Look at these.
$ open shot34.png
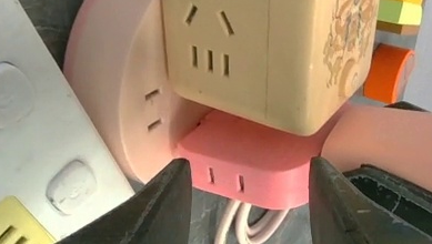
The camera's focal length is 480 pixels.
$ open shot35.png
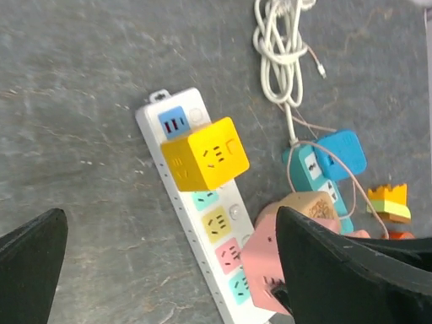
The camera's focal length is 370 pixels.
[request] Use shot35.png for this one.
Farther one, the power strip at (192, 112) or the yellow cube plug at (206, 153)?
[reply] the power strip
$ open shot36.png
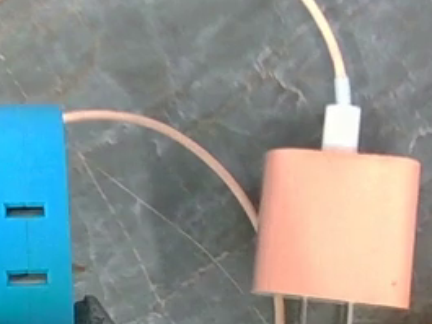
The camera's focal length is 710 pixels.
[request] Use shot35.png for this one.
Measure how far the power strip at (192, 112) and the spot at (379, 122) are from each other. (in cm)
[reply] 42.2 cm
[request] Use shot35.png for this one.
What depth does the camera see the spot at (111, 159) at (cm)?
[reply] 38.9 cm
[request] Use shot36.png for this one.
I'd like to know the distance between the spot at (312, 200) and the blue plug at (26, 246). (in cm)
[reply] 10.6 cm
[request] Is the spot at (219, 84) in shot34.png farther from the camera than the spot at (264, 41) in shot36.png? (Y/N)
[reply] N
